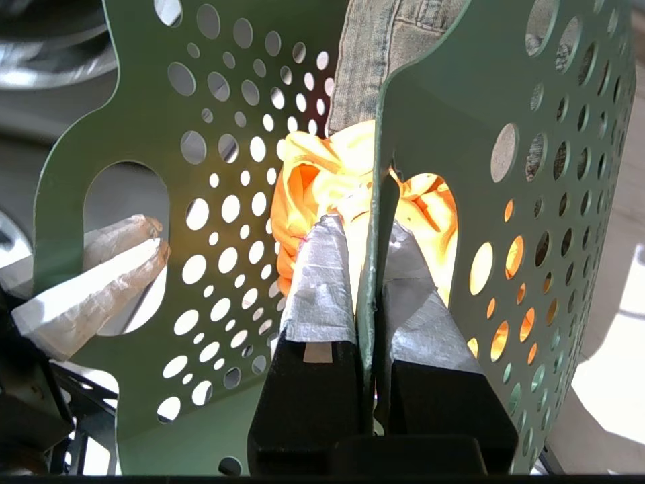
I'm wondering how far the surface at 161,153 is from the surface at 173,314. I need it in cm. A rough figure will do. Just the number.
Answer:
8
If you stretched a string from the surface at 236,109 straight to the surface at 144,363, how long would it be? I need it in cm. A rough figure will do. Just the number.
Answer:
14
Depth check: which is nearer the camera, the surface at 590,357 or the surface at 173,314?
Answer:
surface at 173,314
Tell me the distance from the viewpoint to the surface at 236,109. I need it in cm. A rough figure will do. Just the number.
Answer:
23
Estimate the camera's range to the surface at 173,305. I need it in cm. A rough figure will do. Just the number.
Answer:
23
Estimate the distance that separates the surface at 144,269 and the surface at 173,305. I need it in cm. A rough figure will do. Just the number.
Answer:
3
